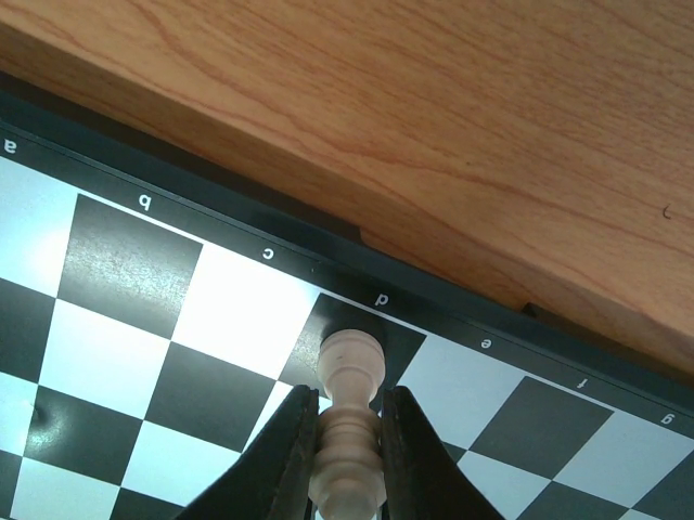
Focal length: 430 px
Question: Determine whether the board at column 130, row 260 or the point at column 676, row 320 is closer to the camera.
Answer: the board at column 130, row 260

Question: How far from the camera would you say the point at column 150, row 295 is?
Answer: 11.1 cm

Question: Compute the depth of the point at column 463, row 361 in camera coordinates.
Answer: 11.8 cm

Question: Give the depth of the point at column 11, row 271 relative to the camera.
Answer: 10.9 cm

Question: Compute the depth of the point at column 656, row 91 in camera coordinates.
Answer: 10.6 cm

